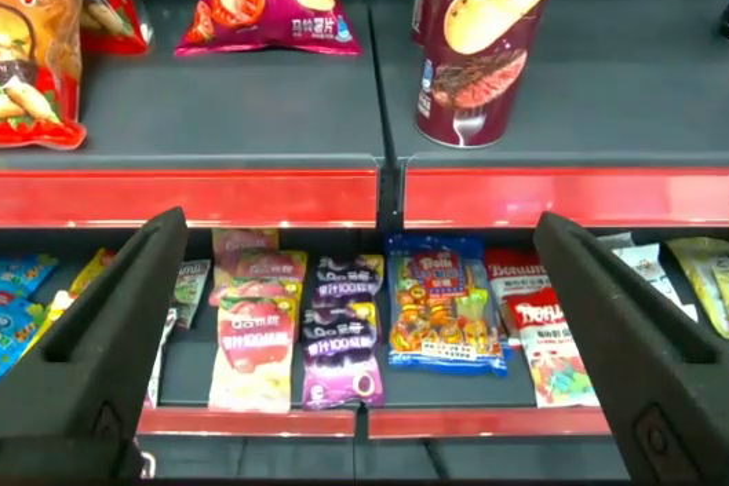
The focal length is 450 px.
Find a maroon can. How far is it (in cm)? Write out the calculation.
Position in the image: (483, 22)
Edges: (425, 64), (522, 70)
Span in the image = √((522 - 425)² + (70 - 64)²) = 97 px
Physical span ≈ 6.0 cm
Depth = focal length · physical span / span in the image = 450 · 6.0 / 97 = 27.8 cm
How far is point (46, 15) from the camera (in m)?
0.326
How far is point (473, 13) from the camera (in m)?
0.253
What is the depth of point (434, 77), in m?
0.289
